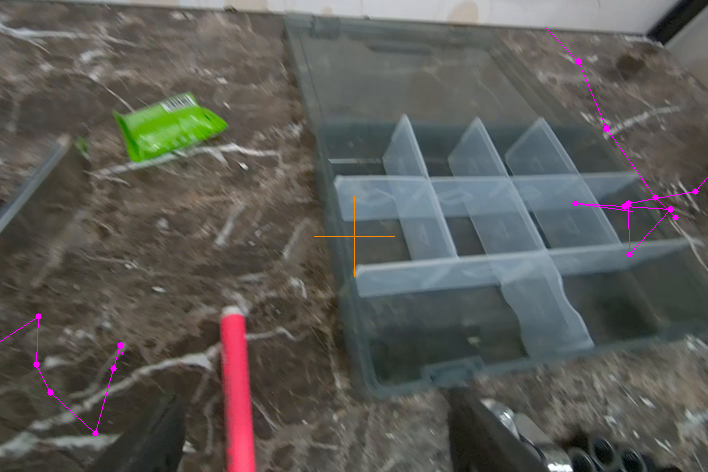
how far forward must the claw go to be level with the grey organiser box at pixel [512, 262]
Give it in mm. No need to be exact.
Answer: I'd say 140mm.
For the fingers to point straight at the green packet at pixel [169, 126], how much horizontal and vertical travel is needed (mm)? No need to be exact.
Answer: Move 121mm left and 24mm up.
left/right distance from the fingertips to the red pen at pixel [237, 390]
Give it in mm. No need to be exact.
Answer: Roughly 47mm left.
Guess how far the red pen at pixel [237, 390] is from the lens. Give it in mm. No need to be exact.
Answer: That's 209mm.
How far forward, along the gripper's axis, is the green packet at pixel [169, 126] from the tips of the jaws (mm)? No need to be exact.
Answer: Close to 230mm.
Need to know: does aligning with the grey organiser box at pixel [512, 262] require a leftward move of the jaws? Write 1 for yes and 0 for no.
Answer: 0
